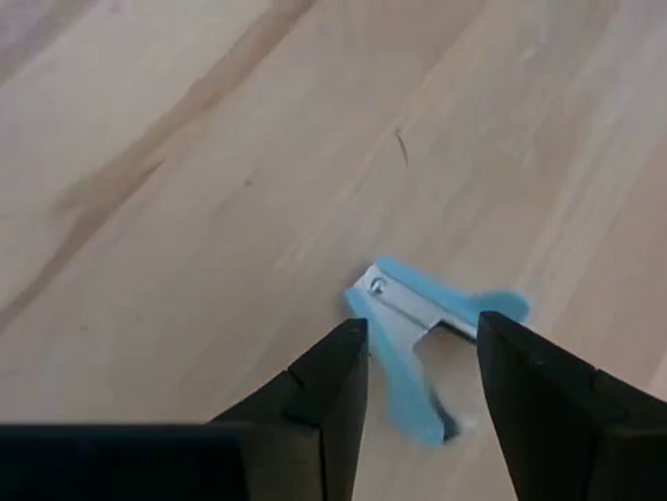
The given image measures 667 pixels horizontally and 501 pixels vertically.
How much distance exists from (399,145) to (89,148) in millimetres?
98

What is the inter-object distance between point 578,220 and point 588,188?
1.5 centimetres

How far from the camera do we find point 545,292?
0.525 ft

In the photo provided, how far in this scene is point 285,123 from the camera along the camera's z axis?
6.03 inches

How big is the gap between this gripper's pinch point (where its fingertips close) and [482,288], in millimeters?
58

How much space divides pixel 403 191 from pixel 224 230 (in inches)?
2.42

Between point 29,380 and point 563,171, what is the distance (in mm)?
189

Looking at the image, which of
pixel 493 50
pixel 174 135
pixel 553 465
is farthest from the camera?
pixel 493 50

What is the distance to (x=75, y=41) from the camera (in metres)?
0.15

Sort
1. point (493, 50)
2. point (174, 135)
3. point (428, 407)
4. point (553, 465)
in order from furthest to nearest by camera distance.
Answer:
point (493, 50), point (174, 135), point (428, 407), point (553, 465)

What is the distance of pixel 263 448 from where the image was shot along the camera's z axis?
38 mm

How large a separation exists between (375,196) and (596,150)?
0.321ft

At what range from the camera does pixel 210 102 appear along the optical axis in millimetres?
150

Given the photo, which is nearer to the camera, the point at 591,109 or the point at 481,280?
the point at 481,280

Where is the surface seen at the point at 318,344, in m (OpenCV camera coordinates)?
(-0.003, 0.018, 0.086)

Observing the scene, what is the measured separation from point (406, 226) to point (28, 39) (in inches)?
5.06

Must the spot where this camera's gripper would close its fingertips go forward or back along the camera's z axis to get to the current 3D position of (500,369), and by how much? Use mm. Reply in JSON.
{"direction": "back", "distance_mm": 21}

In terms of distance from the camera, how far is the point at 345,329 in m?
0.10

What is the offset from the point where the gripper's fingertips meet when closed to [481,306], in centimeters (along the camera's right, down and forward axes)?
(2.3, -0.3, 2.3)

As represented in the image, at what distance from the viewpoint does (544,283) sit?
16.0 centimetres

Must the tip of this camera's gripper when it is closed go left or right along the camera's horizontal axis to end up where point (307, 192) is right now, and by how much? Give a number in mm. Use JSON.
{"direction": "left", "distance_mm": 29}

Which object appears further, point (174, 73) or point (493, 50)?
point (493, 50)

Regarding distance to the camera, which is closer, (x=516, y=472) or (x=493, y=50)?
(x=516, y=472)

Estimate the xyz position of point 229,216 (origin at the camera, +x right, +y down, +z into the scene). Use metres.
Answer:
(-0.032, -0.011, 0.145)

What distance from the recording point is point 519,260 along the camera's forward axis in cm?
16.0

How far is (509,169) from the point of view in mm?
166

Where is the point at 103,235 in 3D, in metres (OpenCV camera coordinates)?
(-0.067, -0.004, 0.138)
